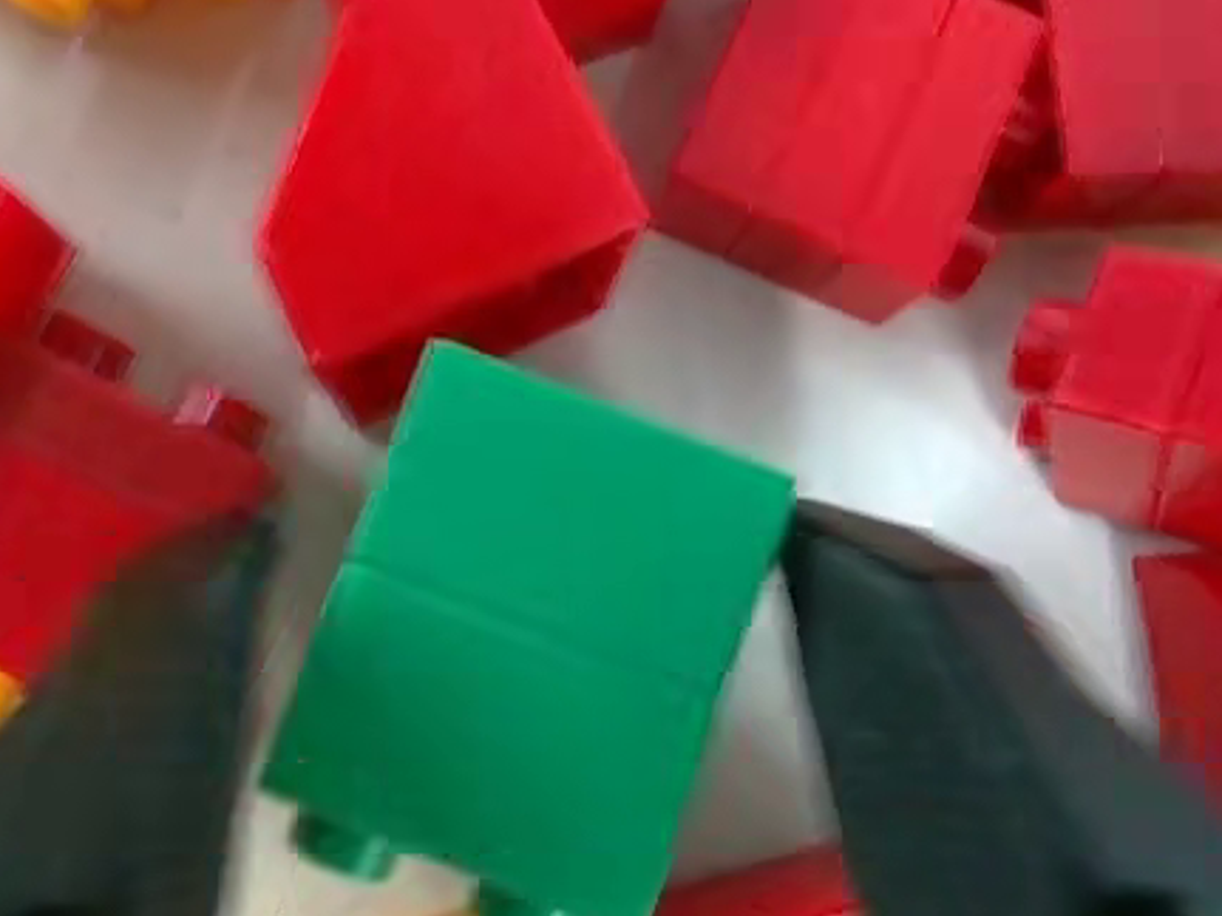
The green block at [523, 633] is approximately 3 cm in width.
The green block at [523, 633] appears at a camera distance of 9 cm.
